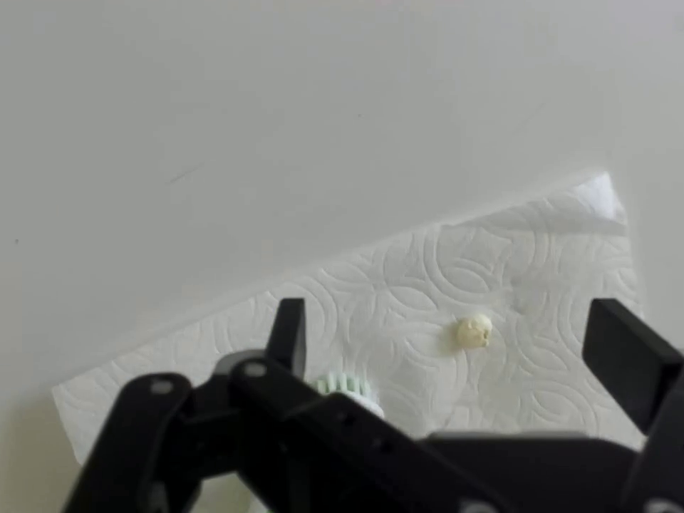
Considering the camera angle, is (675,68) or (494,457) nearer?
(494,457)

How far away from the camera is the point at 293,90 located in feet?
0.733

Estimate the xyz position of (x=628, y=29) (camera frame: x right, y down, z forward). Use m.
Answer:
(0.120, -0.095, 0.219)

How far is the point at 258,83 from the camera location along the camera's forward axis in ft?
0.729

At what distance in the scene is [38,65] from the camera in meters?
0.219

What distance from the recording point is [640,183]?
23.8 centimetres

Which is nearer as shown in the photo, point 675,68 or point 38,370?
point 675,68

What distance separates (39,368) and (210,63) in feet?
0.565

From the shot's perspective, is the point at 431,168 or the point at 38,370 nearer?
the point at 431,168

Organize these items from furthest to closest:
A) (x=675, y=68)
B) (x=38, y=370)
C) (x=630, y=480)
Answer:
(x=38, y=370), (x=675, y=68), (x=630, y=480)

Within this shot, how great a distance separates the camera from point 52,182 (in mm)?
233

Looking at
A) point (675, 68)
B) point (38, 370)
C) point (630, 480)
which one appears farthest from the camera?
point (38, 370)

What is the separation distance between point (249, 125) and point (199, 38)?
3.9cm

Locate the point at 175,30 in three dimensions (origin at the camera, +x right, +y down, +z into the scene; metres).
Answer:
(-0.068, -0.093, 0.216)

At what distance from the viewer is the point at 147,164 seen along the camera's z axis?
0.232m

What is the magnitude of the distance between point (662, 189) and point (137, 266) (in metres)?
0.245

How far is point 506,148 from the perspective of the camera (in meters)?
0.232

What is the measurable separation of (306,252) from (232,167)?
5.1 centimetres

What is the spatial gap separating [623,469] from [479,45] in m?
0.182

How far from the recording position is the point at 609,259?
24.3cm

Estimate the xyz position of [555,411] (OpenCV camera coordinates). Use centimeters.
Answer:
(10.9, 7.9, 26.5)

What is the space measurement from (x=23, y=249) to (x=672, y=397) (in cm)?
25.6

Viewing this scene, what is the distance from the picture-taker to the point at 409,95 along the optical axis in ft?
0.737
